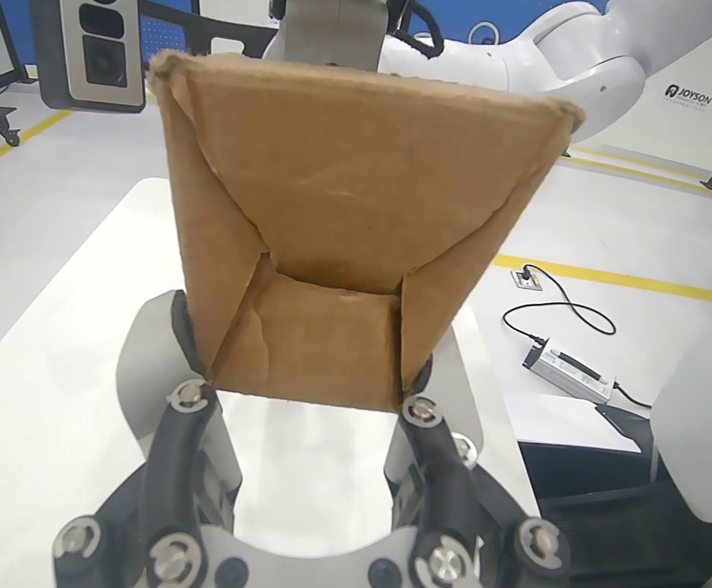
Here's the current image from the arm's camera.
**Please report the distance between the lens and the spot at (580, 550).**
About 24 inches.

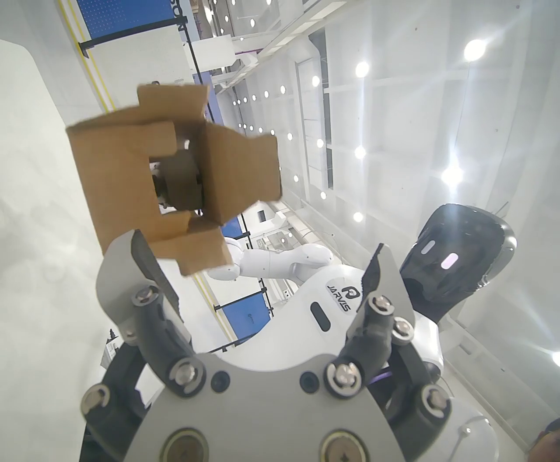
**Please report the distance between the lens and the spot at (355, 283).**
About 17 inches.

